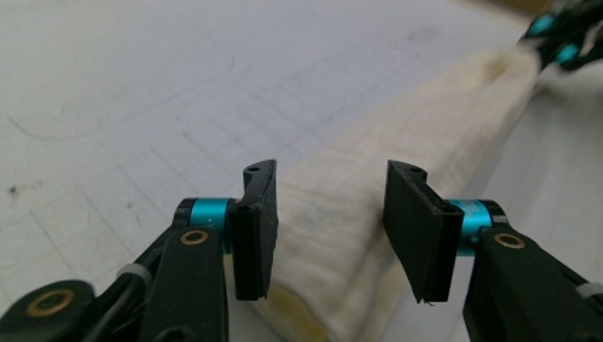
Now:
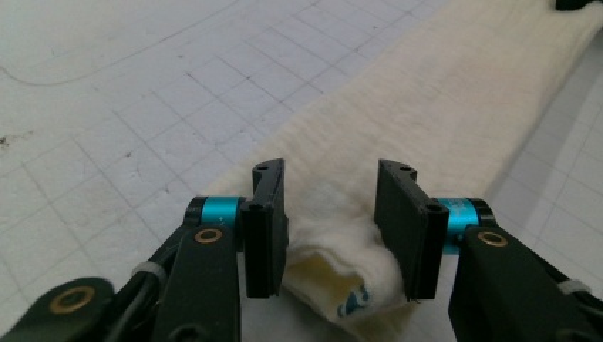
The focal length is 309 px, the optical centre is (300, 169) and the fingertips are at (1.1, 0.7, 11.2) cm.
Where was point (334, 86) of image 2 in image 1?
[312, 148]
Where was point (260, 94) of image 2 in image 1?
[248, 154]
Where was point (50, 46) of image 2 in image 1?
[60, 103]
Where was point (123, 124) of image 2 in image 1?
[125, 177]
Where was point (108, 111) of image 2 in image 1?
[112, 165]
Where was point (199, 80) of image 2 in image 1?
[194, 139]
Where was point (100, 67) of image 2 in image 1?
[105, 124]
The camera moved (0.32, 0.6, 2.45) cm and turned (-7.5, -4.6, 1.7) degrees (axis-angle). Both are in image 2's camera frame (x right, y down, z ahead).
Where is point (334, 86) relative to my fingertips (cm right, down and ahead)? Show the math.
In image 1: (312, 148)
Lens distortion: small
With the camera's turn undone = (312, 148) rotated by (7.5, 4.6, -1.7) degrees = (336, 106)
Parallax in y = 106 − 86 = 20 px
Pixels from centre = 106 − 169 = -63 px
Depth = (focal length × move down − pixels from centre × move ahead) ÷ parallax = (309 × 0.6 − (-63) × 2.45) ÷ 20 = (185.4 − (-154.35)) ÷ 20 = 339.75 ÷ 20 = 17.0 cm
Right of the camera = (x − centre x) × depth ÷ focal length = (334 − 300) × 17.0 ÷ 309 = 1.9 cm
Down from the camera = (y − centre y) × depth ÷ focal length = (86 − 169) × 17.0 ÷ 309 = -4.6 cm
From the fingertips = (right, down, depth) − fingertips = (1.9, -4.6, 17.0) − (1.1, 0.7, 11.2) = (0.8, -5.3, 5.8) cm
Would closing now pinch that exact spot? no
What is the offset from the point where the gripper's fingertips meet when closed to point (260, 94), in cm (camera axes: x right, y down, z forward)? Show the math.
In image 1: (248, 154)
Lens distortion: small
With the camera's turn undone = (248, 154) rotated by (7.5, 4.6, -1.7) degrees = (272, 115)
Parallax in y = 115 − 94 = 21 px
Pixels from centre = 115 − 169 = -54 px
Depth = (focal length × move down − pixels from centre × move ahead) ÷ parallax = (309 × 0.6 − (-54) × 2.45) ÷ 21 = (185.4 − (-132.3)) ÷ 21 = 317.7 ÷ 21 = 15.1 cm
Right of the camera = (x − centre x) × depth ÷ focal length = (260 − 300) × 15.1 ÷ 309 = -2.0 cm
Down from the camera = (y − centre y) × depth ÷ focal length = (94 − 169) × 15.1 ÷ 309 = -3.7 cm
From the fingertips = (right, down, depth) − fingertips = (-2.0, -3.7, 15.1) − (1.1, 0.7, 11.2) = (-3.1, -4.4, 3.9) cm
Would closing now pinch that exact spot? no
